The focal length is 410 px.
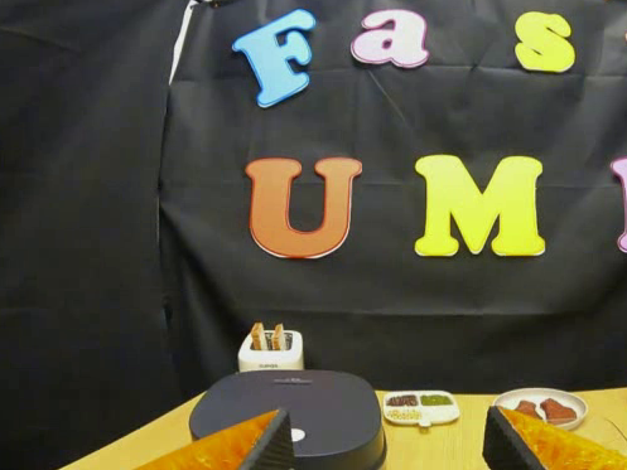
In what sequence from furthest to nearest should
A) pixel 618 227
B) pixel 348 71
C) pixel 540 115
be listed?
pixel 348 71 → pixel 540 115 → pixel 618 227

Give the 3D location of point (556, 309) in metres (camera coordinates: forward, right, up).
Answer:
(0.869, 0.613, -0.220)

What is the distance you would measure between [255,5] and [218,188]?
711mm

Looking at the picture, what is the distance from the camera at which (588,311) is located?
0.84 meters

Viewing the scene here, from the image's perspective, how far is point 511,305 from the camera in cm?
91.0

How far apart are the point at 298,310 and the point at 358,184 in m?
0.40

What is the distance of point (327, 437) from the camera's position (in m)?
0.33

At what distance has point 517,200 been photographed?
928 millimetres

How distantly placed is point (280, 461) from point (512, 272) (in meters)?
0.95

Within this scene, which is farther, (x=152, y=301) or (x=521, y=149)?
(x=152, y=301)

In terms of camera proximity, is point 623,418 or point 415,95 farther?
point 415,95

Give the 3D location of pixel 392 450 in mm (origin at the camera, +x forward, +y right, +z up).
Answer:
(575, 114, -413)

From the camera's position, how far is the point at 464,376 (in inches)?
36.70

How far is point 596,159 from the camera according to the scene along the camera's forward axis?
2.809 ft

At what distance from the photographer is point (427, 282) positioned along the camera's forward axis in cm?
97.2

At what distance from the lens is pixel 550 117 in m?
0.90

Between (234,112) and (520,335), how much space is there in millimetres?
1062

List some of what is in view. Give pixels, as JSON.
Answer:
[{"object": "rice cooker", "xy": [300, 441]}]
